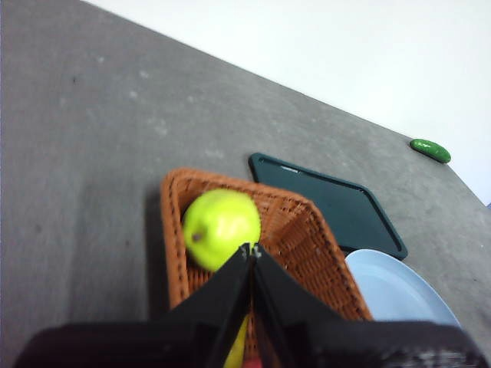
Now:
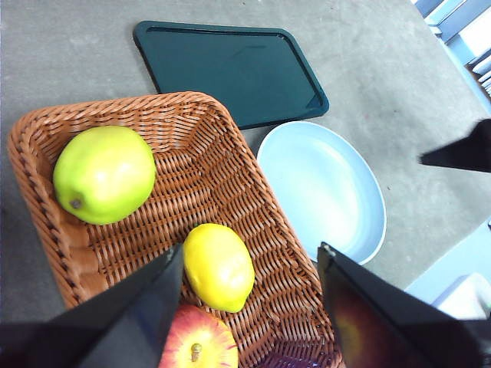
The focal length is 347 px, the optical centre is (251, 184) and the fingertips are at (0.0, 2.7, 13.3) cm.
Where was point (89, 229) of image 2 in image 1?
[194, 275]
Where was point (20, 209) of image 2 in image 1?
[138, 248]
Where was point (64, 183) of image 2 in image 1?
[195, 216]
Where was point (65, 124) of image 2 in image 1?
[199, 185]
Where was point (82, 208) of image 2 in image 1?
[200, 242]
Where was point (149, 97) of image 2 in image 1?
[261, 185]
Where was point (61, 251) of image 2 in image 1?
[181, 263]
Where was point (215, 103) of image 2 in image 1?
[312, 205]
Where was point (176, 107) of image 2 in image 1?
[280, 201]
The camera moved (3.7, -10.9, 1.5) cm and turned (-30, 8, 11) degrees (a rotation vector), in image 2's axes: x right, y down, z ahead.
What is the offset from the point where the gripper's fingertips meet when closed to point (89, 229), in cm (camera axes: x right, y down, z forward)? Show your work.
In image 1: (194, 275)
Lens distortion: small
Without the rotation = (194, 275) rotated by (30, -8, -11) degrees = (144, 104)
Shift in y = 104 - 229 = -125 px
Pixels from centre = 104 - 184 = -80 px
Depth = (focal length × move down - pixels from centre × move ahead) / shift = (347 × (-10.9) - (-80) × 1.5) / (-125) = (-3782.3 - (-120)) / (-125) = -3662.3 / (-125) = 29.3 cm
Right of the camera = (x - centre x) × depth / focal length = (89 - 251) × 29.3 / 347 = -13.7 cm
Down from the camera = (y - centre y) × depth / focal length = (229 - 184) × 29.3 / 347 = 3.8 cm
Offset = (right, down, depth) - fingertips = (-13.7, 3.8, 29.3) - (0.0, 2.7, 13.3) = (-13.7, 1.1, 16.0) cm
Between the fingers? no
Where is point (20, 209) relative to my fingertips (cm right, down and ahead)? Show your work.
In image 1: (138, 248)
Lens distortion: small
Without the rotation = (138, 248) rotated by (30, -8, -11) degrees = (74, 88)
Shift in y = 88 - 209 = -121 px
Pixels from centre = 88 - 184 = -96 px
Depth = (focal length × move down - pixels from centre × move ahead) / shift = (347 × (-10.9) - (-96) × 1.5) / (-121) = (-3782.3 - (-144)) / (-121) = -3638.3 / (-121) = 30.1 cm
Right of the camera = (x - centre x) × depth / focal length = (20 - 251) × 30.1 / 347 = -20.0 cm
Down from the camera = (y - centre y) × depth / focal length = (209 - 184) × 30.1 / 347 = 2.2 cm
Offset = (right, down, depth) - fingertips = (-20.0, 2.2, 30.1) - (0.0, 2.7, 13.3) = (-20.0, -0.5, 16.8) cm
Between the fingers? no
